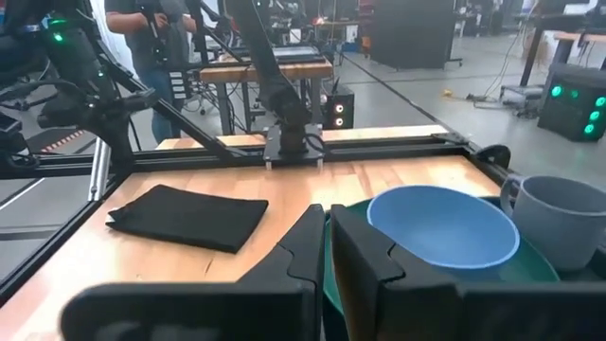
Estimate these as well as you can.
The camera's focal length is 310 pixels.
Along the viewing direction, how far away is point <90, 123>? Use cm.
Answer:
48.2
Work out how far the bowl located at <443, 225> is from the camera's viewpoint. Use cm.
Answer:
38.1
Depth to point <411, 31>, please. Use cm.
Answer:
463.0
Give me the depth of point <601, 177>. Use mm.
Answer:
2262
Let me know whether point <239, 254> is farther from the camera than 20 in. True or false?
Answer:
False
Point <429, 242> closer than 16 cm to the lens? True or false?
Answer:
False
